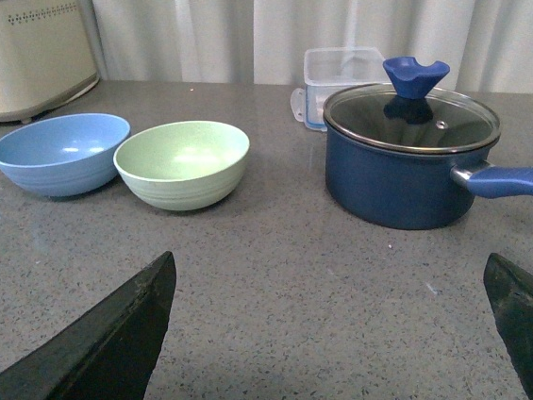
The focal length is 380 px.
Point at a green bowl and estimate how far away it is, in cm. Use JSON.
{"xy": [183, 162], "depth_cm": 43.6}
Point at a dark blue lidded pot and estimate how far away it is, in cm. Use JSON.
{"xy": [413, 156], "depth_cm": 30.6}
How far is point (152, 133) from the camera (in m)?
0.417
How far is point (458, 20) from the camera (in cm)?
65.3
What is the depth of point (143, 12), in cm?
71.9
